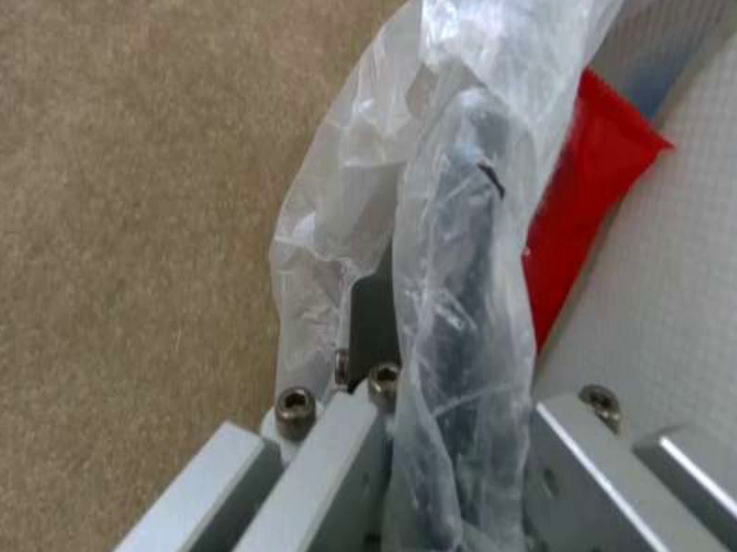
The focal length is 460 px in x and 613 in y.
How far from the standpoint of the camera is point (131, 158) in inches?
13.85

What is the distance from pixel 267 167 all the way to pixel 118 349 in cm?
15.8

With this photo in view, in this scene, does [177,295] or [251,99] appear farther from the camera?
[251,99]

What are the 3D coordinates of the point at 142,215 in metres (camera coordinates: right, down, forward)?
(-0.170, -0.034, 0.341)

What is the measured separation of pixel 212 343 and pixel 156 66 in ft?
0.626

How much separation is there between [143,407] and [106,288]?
0.227ft

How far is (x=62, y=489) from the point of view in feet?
0.898

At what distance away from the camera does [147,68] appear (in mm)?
381

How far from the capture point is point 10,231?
0.309m

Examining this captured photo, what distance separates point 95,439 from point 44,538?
47mm

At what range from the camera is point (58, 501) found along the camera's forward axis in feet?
0.891

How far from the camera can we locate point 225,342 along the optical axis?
1.088 feet

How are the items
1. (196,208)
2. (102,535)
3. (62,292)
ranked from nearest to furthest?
(102,535)
(62,292)
(196,208)

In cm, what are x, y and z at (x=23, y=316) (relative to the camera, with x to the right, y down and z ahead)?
(-22.5, 2.0, 29.5)

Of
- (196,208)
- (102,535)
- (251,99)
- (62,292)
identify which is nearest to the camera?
(102,535)

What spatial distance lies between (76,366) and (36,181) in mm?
110

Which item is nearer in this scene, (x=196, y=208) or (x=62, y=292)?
(x=62, y=292)

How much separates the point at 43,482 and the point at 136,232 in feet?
0.444

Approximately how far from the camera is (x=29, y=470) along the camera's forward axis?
272 mm

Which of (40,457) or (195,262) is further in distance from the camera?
(195,262)

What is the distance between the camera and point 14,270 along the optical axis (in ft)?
0.991

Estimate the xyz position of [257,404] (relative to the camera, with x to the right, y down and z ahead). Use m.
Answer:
(-0.079, 0.069, 0.326)

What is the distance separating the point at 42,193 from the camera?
32.3cm
